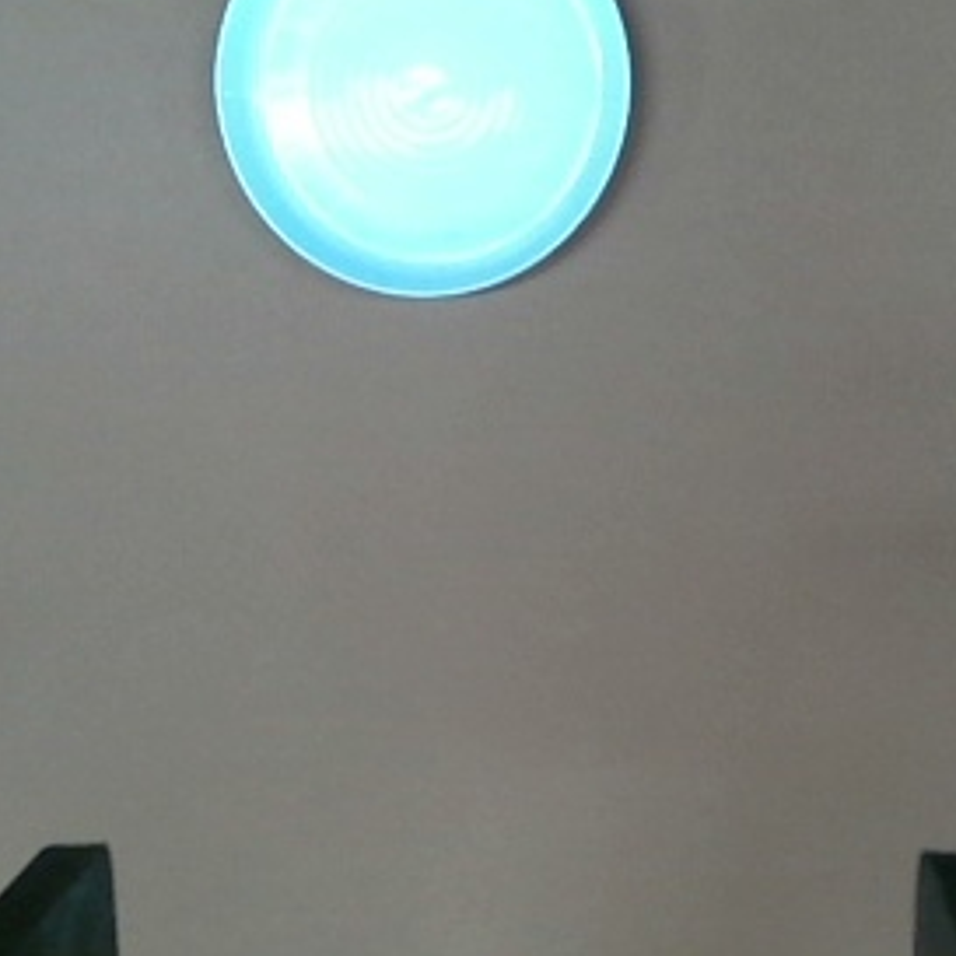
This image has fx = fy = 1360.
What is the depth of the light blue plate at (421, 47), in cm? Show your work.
Real span: about 18.3 cm
Opposite edges: (215, 82), (628, 82)
Apparent span = 628 - 215 = 413 px
Distance from the camera = focal length * real span / apparent span = 1360 * 18.3 / 413 = 60.3 cm
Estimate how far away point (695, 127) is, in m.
0.606
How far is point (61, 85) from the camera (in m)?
0.623
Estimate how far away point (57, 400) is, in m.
0.647
